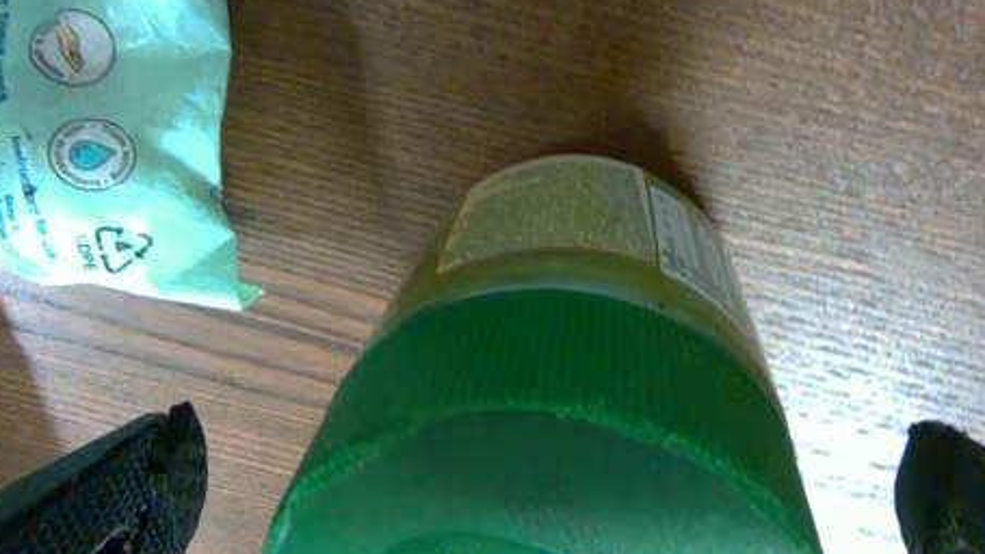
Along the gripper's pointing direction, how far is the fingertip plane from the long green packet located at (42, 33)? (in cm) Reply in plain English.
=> The forward distance from the fingertips along the approach axis to the long green packet located at (42, 33) is 4.2 centimetres.
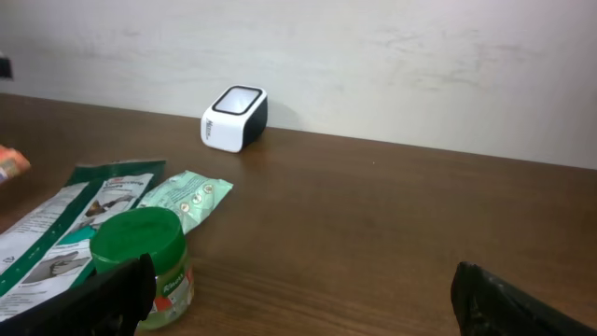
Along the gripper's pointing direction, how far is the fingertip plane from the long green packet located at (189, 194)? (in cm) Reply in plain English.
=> The forward distance from the fingertips along the approach axis to the long green packet located at (189, 194) is 23.5 centimetres.
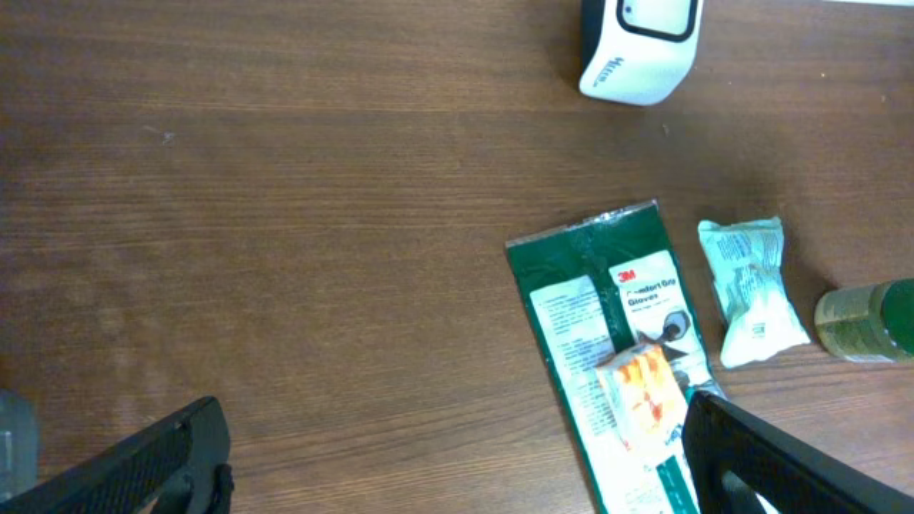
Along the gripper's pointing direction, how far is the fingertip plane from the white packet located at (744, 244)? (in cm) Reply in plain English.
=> The forward distance from the fingertips along the approach axis to the white packet located at (744, 244) is 27.9 centimetres.
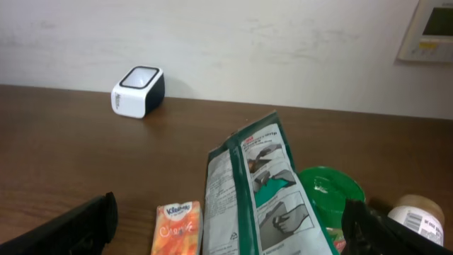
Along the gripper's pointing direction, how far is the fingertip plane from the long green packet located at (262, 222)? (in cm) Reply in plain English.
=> The forward distance from the fingertips along the approach axis to the long green packet located at (262, 222) is 9.3 centimetres.
